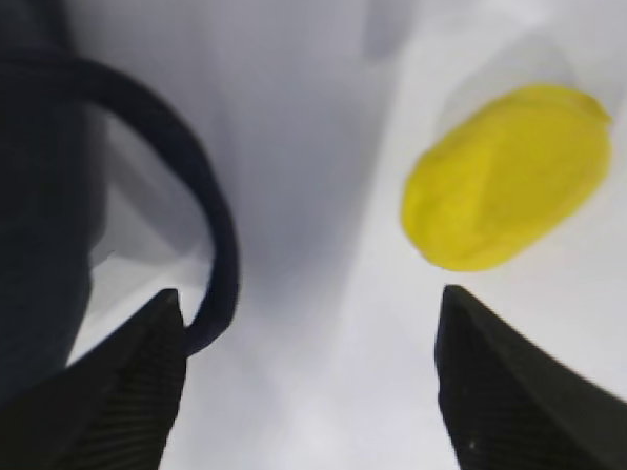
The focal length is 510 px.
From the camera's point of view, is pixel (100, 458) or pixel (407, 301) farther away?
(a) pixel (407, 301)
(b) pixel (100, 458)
a

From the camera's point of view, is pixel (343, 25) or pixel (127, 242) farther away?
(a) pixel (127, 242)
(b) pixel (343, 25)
a

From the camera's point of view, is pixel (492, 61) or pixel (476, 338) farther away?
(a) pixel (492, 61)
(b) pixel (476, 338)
a

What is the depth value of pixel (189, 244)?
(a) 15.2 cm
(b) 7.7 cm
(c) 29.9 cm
c

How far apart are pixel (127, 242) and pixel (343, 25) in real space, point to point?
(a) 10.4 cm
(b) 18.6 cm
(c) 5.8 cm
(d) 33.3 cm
b

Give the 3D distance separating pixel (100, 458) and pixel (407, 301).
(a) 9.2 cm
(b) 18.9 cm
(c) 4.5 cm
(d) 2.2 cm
b

